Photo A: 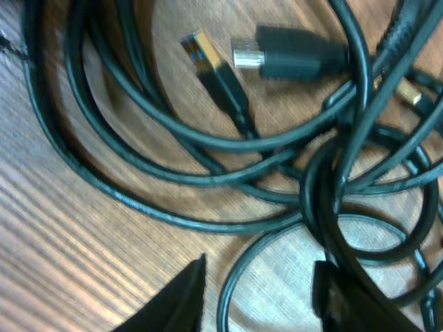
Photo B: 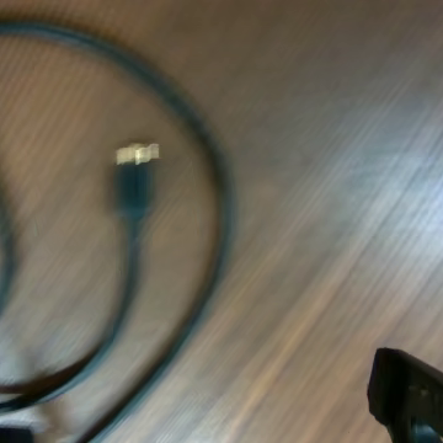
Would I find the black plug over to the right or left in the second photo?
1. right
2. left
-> 2. left
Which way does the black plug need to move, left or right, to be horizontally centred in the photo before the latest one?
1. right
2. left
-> 2. left
